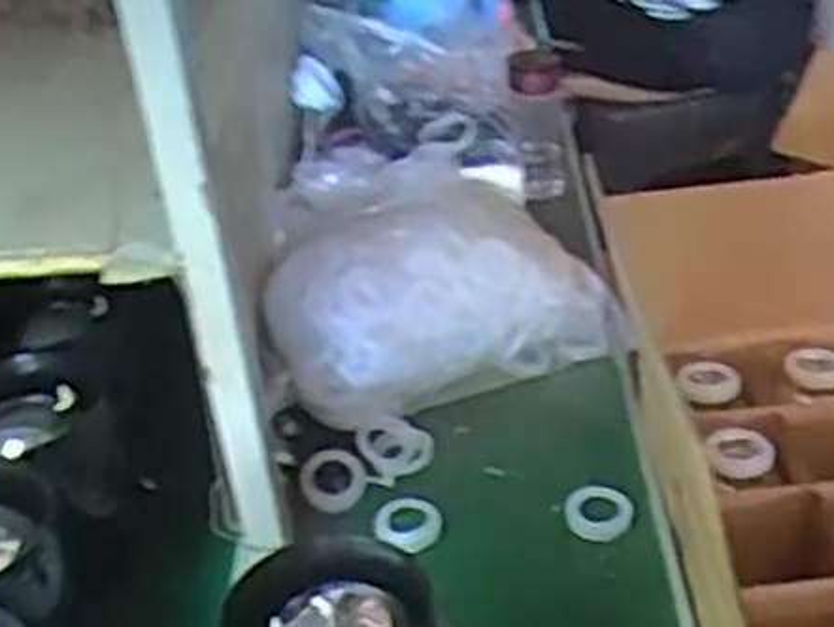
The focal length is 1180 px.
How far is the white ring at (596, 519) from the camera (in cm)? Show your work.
Edges: (562, 511), (635, 511)
Actual size ≈ 6.2 cm
Size in the image = 635 − 562 = 73 px
Depth = focal length × actual size / size in the image = 1180 × 6.2 / 73 = 100.2 cm
